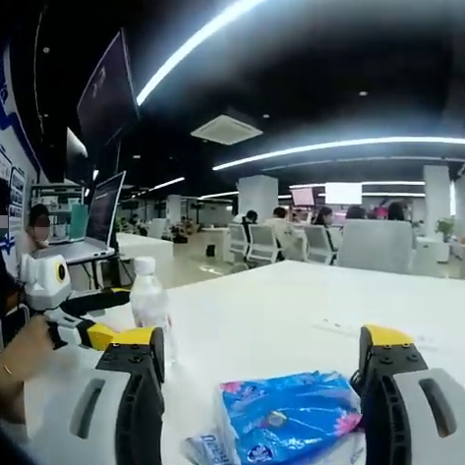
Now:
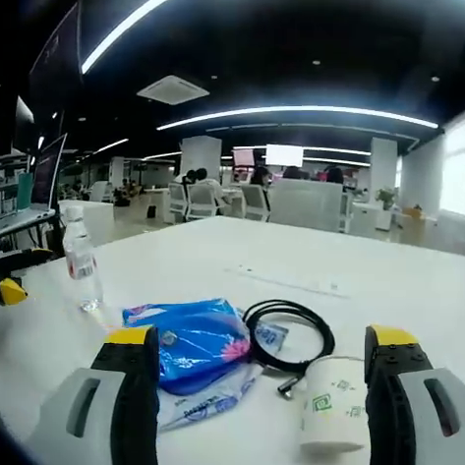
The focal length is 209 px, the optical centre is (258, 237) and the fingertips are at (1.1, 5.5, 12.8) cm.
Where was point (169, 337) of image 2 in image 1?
[277, 418]
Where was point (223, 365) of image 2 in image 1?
[334, 440]
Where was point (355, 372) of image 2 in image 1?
out of view
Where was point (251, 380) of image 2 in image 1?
[359, 451]
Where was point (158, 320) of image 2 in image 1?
[266, 403]
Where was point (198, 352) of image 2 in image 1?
[309, 431]
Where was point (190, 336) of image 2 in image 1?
[300, 415]
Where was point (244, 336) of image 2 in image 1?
[355, 408]
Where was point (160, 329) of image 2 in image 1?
[267, 411]
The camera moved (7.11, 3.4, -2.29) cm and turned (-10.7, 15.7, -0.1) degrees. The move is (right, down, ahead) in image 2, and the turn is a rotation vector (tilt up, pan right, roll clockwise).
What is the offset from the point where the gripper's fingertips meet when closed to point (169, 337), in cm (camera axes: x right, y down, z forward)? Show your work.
Match in image 1: (277, 418)
Lens distortion: too large to triangulate
Depth ~ 19.1 cm
Right of the camera ~ -9.5 cm
Down from the camera ~ 10.8 cm
Offset = (right, down, depth) - fingertips = (-9.5, 10.8, 19.1) - (1.1, 5.5, 12.8) = (-10.6, 5.3, 6.3) cm
Is that point where the fingertips would close? no
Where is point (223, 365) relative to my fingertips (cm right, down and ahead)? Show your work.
Match in image 1: (334, 440)
Lens distortion: too large to triangulate
Depth ~ 19.6 cm
Right of the camera ~ -3.8 cm
Down from the camera ~ 14.1 cm
Offset = (right, down, depth) - fingertips = (-3.8, 14.1, 19.6) - (1.1, 5.5, 12.8) = (-4.9, 8.6, 6.8) cm
Is that point where the fingertips would close? no
